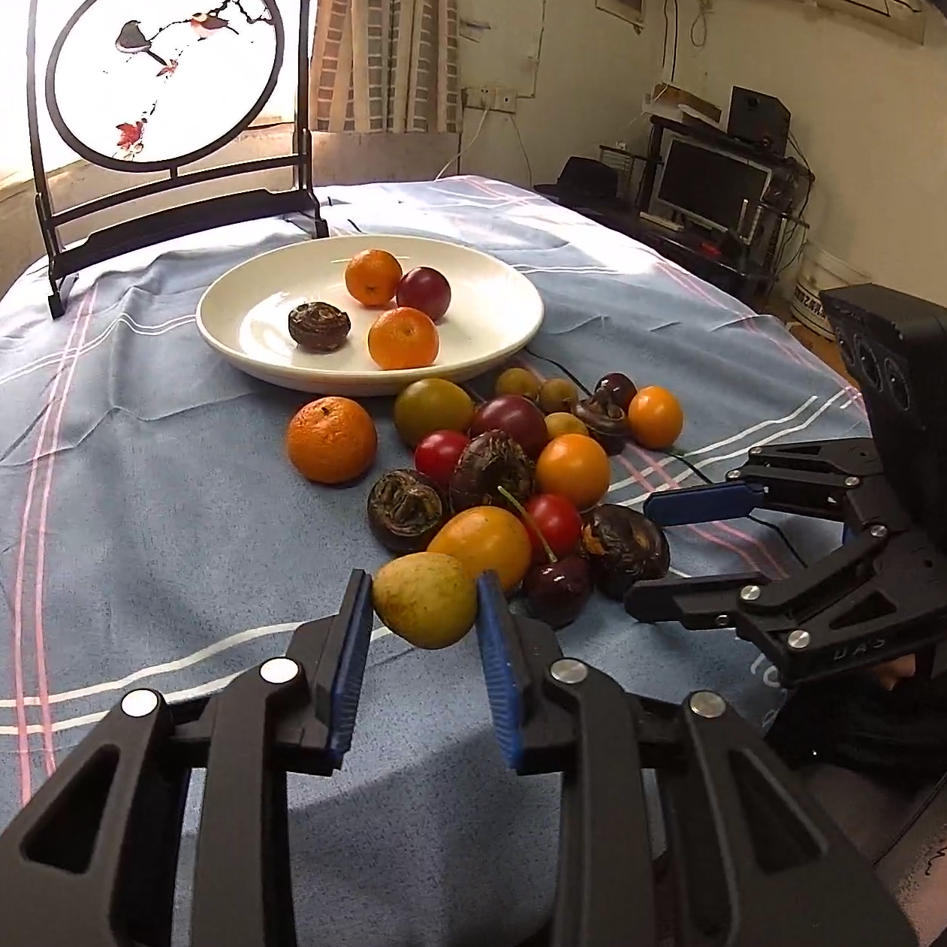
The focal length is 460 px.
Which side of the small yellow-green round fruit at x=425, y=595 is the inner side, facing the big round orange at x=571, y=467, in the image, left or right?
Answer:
right
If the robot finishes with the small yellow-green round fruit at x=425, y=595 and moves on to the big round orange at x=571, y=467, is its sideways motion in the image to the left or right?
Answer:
right
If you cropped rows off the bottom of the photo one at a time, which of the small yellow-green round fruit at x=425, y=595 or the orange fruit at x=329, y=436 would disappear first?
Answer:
the small yellow-green round fruit
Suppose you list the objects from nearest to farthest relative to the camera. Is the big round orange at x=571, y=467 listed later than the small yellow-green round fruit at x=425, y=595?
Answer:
yes
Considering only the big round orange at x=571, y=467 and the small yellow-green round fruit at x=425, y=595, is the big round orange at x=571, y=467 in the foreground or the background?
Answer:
the background
